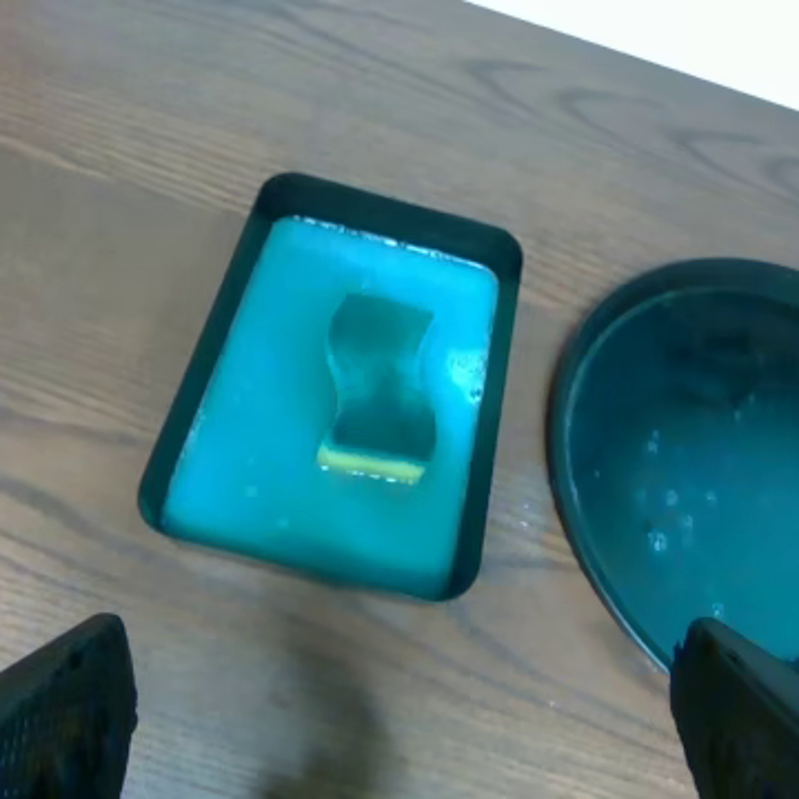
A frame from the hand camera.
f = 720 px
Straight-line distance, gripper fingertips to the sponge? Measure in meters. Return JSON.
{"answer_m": 0.330}
